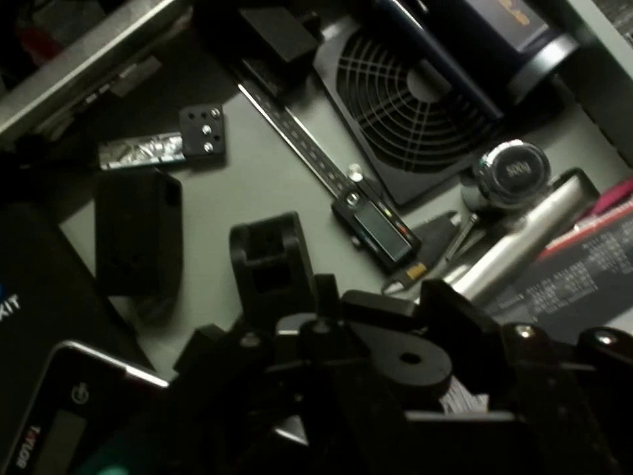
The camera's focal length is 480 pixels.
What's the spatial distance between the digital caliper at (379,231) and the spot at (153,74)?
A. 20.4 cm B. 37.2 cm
A
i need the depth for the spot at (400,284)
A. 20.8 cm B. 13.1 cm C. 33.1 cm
C
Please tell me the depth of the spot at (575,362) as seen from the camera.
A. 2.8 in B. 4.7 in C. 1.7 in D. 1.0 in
B
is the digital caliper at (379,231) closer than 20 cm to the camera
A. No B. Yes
A
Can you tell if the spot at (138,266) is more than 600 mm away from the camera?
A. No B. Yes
A
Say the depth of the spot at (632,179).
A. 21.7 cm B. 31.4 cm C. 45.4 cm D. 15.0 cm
B
